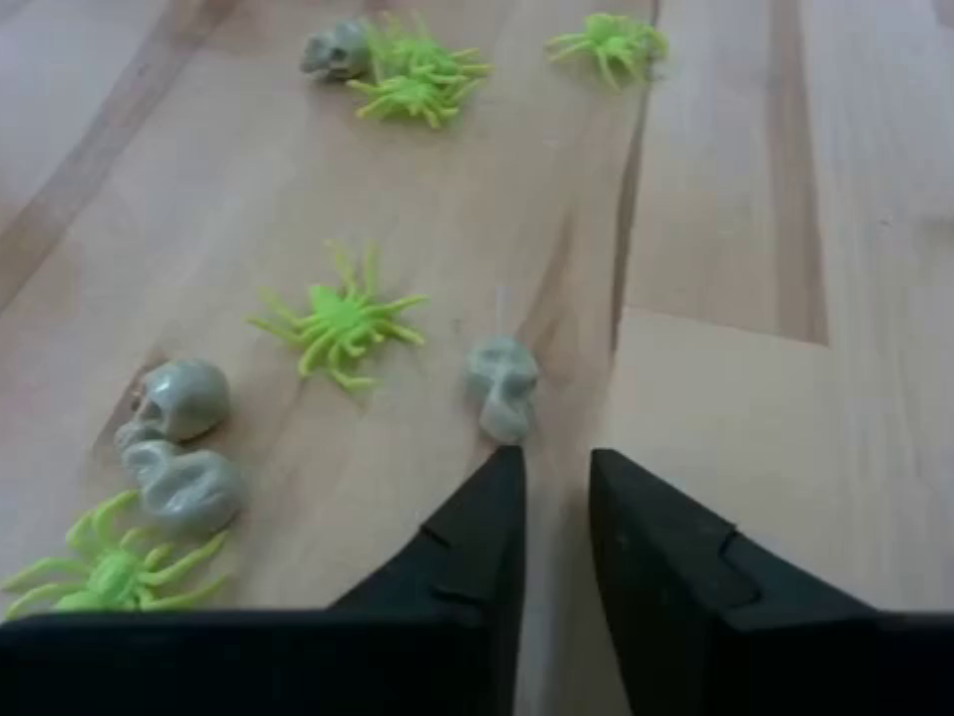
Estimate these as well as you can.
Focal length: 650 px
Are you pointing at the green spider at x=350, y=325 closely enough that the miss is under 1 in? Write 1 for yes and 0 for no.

0

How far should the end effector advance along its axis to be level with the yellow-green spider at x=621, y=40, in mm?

103 mm

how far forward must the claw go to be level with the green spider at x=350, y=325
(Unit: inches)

0.9 in

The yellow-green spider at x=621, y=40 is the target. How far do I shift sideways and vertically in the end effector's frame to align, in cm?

Right: 2.3 cm and up: 7.9 cm

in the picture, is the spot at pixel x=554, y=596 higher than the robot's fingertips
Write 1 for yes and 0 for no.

0

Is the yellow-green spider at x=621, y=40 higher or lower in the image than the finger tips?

Higher

